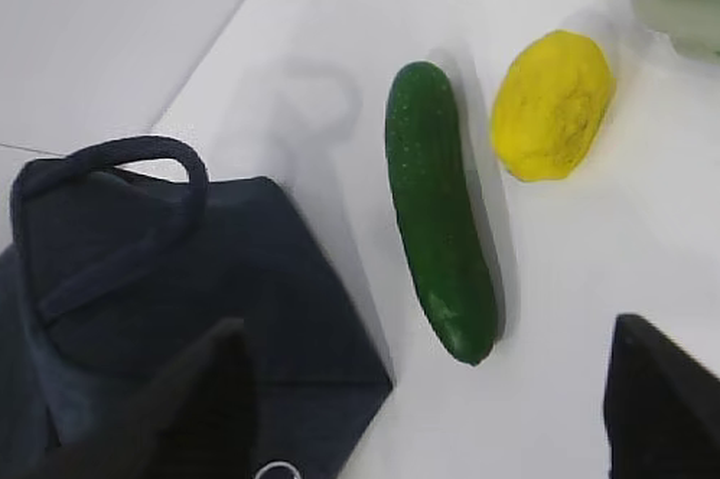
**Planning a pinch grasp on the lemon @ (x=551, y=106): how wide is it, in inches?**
1.9 in

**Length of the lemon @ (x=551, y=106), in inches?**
2.6 in end to end.

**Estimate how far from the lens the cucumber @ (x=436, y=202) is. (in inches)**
The depth is 14.1 in.

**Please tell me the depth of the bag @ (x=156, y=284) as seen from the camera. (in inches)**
About 14.1 in.

